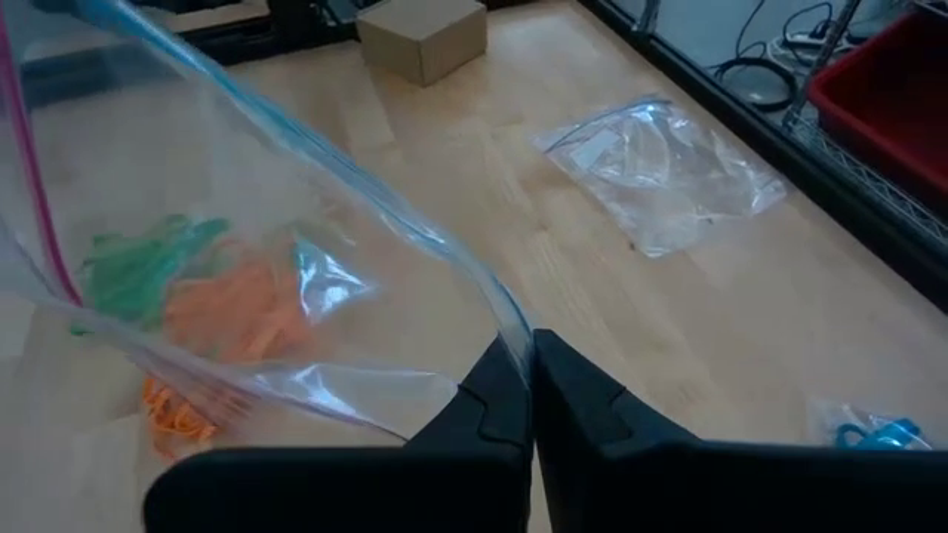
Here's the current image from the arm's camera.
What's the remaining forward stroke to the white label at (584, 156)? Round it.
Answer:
34cm
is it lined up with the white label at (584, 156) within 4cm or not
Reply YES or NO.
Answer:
NO
